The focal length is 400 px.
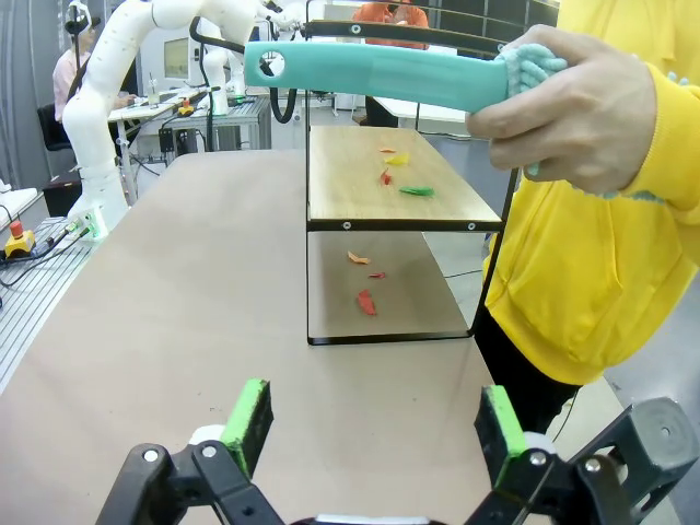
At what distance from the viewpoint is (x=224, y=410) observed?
0.38 meters

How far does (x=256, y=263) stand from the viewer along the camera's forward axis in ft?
2.04

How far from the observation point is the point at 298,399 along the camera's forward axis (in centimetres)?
38.6

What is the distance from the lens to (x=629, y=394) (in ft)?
3.61

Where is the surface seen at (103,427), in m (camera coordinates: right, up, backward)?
(-0.261, -0.170, -0.363)

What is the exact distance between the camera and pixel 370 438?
1.111ft

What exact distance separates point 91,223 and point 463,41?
1085 mm

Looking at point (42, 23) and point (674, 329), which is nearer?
point (674, 329)

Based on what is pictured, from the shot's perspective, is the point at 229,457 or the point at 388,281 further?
the point at 388,281

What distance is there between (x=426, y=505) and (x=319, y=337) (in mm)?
234

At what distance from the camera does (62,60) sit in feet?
6.22

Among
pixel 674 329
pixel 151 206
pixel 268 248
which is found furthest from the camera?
pixel 674 329

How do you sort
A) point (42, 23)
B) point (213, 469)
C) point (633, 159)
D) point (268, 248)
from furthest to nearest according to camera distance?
point (42, 23) > point (268, 248) > point (633, 159) > point (213, 469)

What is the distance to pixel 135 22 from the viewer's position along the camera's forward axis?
31.66 inches

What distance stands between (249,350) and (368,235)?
29.6 centimetres

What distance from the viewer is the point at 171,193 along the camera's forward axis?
3.208ft

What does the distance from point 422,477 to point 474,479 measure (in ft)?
0.14

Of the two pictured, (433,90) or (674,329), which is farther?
(674,329)

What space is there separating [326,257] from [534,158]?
1.443ft

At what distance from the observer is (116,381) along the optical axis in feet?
1.39

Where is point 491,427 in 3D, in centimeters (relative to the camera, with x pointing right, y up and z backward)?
(4.7, -4.8, -11.2)

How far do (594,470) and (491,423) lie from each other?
4.0 centimetres

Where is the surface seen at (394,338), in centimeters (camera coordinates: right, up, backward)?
(6.1, -7.5, -44.7)
